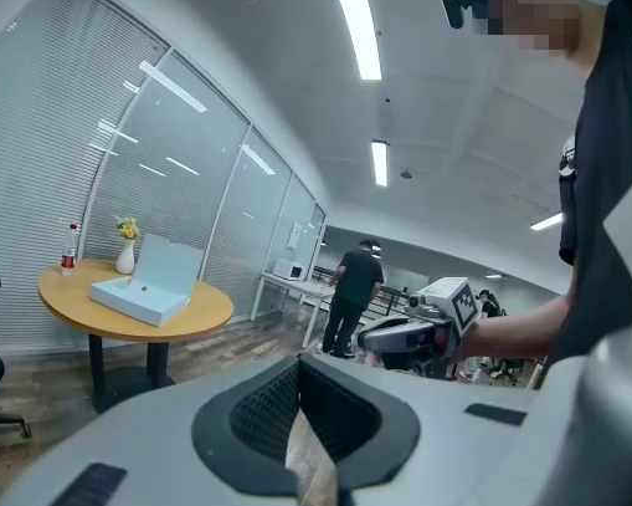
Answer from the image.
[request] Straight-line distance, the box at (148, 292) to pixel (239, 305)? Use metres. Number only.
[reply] 1.79
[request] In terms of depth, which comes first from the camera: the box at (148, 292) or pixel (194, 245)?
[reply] box at (148, 292)
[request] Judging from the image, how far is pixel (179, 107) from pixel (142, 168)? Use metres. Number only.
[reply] 0.59
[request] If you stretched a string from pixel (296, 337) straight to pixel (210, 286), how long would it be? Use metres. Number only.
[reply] 1.74
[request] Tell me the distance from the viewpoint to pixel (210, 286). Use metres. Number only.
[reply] 1.18
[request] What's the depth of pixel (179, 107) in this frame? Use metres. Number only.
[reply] 1.04
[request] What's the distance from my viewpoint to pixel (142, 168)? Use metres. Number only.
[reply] 0.95
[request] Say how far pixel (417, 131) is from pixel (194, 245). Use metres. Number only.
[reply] 3.61
